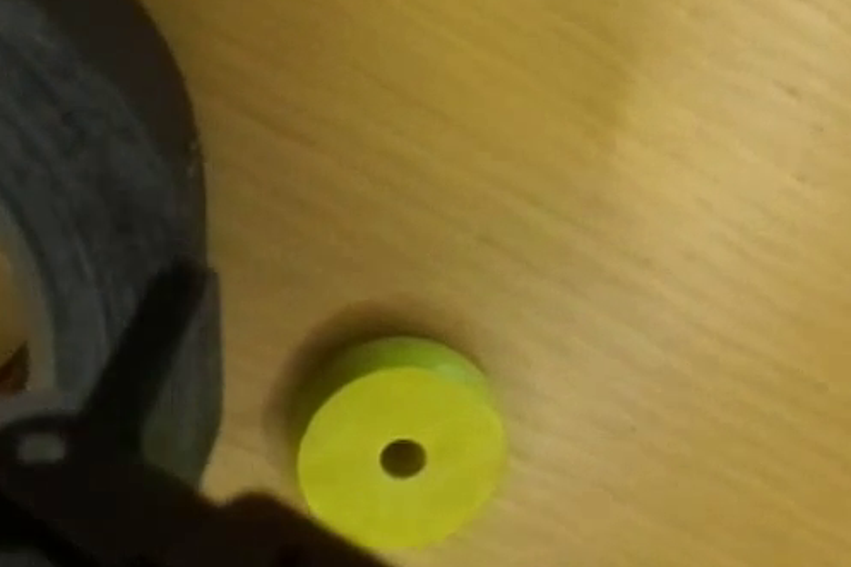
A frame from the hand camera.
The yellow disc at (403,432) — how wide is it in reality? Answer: About 3.5 centimeters across.
